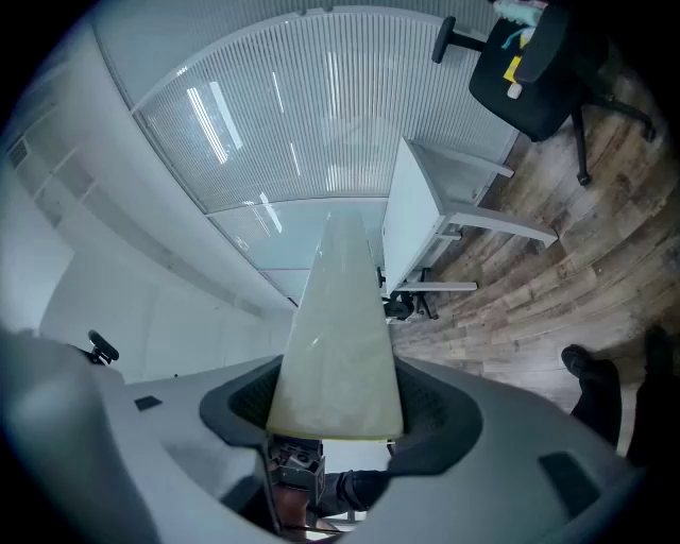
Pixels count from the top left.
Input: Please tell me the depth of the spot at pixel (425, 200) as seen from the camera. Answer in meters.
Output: 0.482 m
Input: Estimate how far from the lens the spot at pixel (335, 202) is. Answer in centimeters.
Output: 111.8 cm
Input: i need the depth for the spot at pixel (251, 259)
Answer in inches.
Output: 73.5 in
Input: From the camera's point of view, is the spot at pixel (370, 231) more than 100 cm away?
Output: yes
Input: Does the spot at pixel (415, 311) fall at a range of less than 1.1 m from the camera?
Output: no
